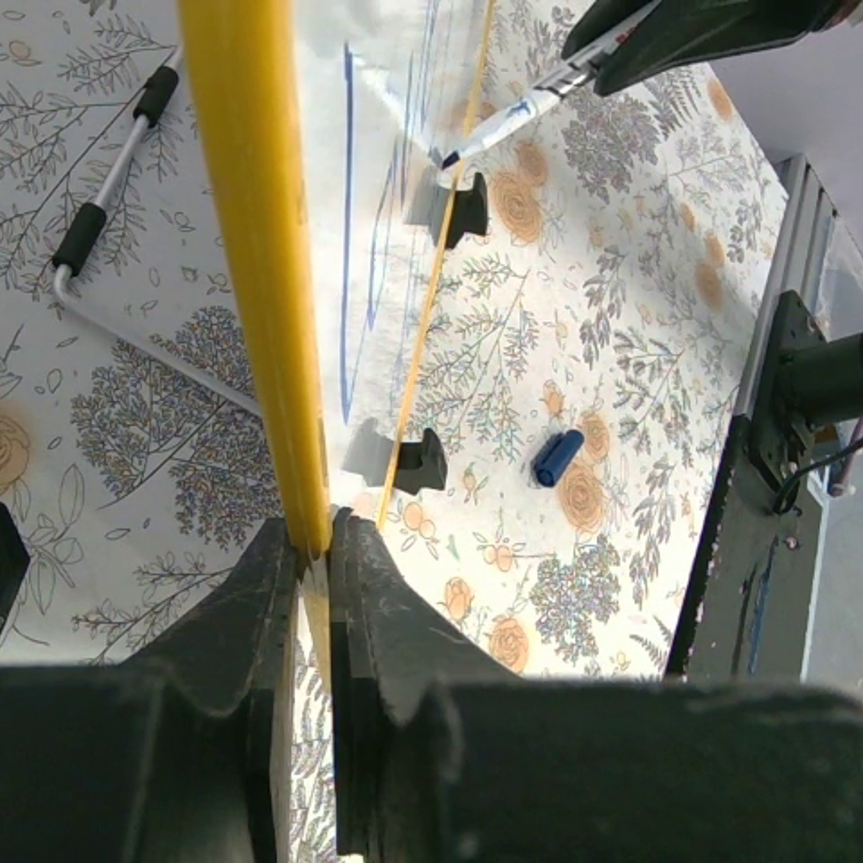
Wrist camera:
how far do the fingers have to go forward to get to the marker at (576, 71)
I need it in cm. approx. 16.9 centimeters
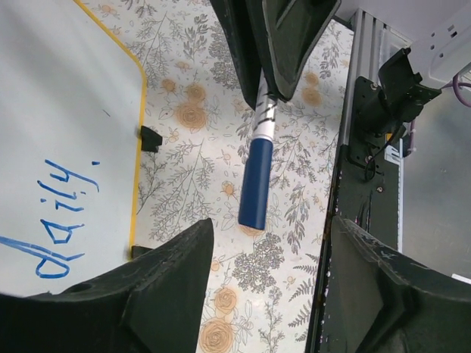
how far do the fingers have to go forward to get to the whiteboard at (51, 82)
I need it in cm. approx. 17.1 centimeters
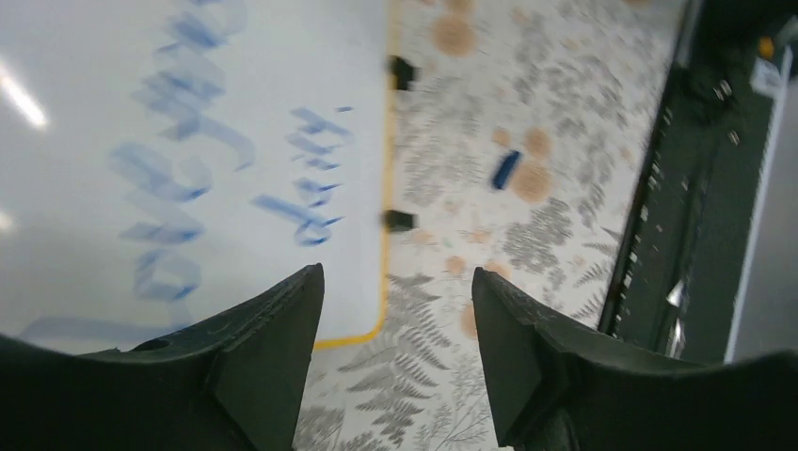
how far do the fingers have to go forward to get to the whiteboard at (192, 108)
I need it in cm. approx. 10.8 centimeters
